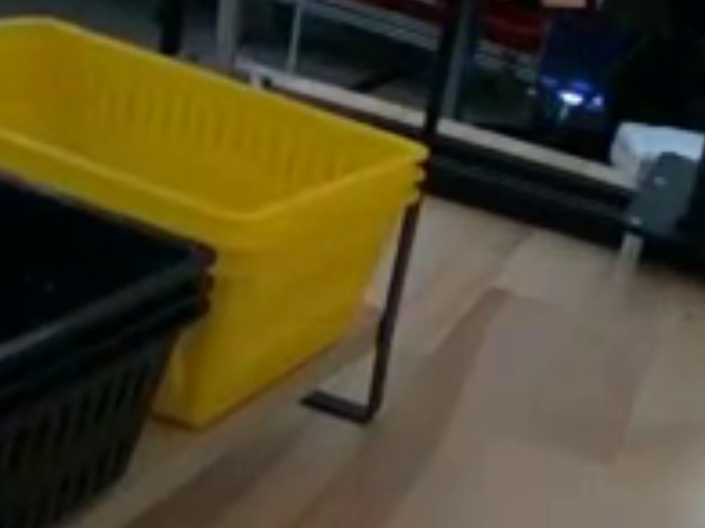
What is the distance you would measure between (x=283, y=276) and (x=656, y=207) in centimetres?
44.1

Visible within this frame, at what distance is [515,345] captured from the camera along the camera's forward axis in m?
0.577

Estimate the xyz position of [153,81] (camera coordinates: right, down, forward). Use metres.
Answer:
(-0.068, -0.065, 0.473)

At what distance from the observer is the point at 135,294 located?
292 mm

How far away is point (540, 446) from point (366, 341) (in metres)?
0.085

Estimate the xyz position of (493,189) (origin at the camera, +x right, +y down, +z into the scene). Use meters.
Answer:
(0.091, -0.048, 0.763)

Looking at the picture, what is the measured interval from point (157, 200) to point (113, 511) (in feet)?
0.275

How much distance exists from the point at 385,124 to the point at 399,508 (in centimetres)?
45.6

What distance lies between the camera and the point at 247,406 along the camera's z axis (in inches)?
15.36

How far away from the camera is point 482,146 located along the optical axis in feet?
2.714

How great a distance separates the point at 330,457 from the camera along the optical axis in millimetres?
457

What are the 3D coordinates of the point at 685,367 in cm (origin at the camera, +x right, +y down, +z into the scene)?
(16.9, 5.1, 58.6)

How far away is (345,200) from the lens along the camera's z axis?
1.243ft

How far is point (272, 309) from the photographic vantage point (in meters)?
0.371

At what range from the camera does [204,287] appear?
316mm

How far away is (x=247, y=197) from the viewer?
1.514 ft
